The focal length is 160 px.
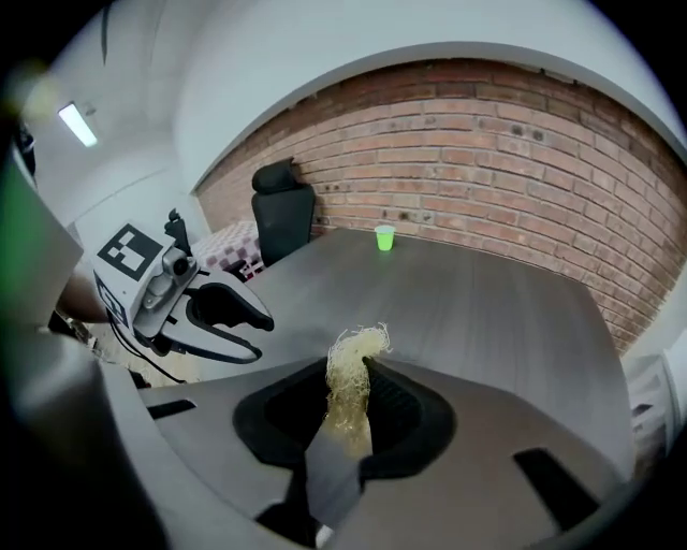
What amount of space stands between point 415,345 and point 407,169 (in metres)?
0.620

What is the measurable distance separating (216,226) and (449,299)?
133.80 inches

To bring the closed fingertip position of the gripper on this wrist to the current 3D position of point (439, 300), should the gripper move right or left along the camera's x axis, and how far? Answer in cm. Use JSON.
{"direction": "right", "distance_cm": 24.6}

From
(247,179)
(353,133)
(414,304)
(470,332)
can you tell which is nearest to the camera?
(470,332)

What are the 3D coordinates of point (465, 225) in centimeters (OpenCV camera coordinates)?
(46.0, -20.5, 52.9)

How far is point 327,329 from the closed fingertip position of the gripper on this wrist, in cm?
26.1

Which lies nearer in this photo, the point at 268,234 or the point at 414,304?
the point at 414,304

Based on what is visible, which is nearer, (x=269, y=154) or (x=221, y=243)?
(x=269, y=154)

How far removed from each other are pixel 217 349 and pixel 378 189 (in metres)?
0.755

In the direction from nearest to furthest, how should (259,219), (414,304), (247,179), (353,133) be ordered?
(414,304)
(353,133)
(259,219)
(247,179)

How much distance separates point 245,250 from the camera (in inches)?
41.23

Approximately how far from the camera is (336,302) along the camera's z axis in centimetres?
42.3

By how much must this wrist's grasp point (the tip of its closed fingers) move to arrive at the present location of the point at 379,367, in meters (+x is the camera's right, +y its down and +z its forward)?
(0.027, 0.000, -0.018)

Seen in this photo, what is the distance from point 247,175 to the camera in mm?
1139

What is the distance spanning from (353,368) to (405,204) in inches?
27.32

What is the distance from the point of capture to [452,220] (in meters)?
0.552

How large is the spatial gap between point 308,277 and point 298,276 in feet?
0.129

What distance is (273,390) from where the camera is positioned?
0.062m

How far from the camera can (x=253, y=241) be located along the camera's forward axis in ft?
3.560

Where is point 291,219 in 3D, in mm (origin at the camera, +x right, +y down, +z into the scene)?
(-317, -340, 887)

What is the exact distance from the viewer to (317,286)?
1.593 feet

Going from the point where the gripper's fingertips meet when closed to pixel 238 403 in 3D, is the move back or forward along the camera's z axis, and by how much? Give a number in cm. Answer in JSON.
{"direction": "back", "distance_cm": 6.0}

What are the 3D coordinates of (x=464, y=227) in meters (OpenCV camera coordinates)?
(0.460, -0.198, 0.536)

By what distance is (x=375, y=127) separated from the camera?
1.665ft

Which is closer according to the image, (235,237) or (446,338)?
(446,338)

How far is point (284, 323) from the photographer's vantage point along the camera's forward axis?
0.380 metres

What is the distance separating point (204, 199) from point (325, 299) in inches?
130.20
